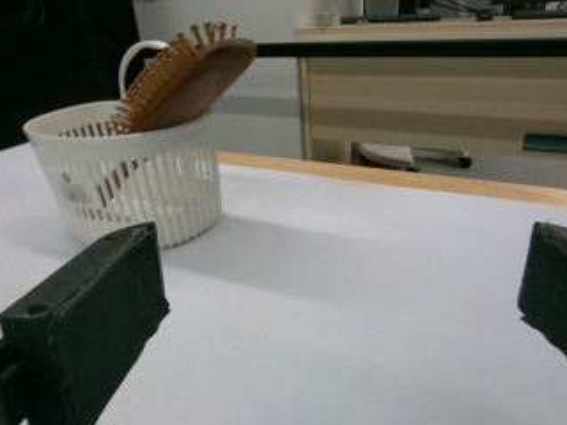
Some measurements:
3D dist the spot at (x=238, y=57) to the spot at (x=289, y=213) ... 15.6 centimeters
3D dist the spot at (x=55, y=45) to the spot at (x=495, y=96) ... 157.2 centimeters
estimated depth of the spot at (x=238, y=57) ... 27.0 centimeters
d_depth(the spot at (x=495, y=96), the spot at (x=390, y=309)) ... 97.6 centimeters
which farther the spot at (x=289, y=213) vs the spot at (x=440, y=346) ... the spot at (x=289, y=213)
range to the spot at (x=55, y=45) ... 146.4 centimeters
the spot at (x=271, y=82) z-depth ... 152.0 centimeters
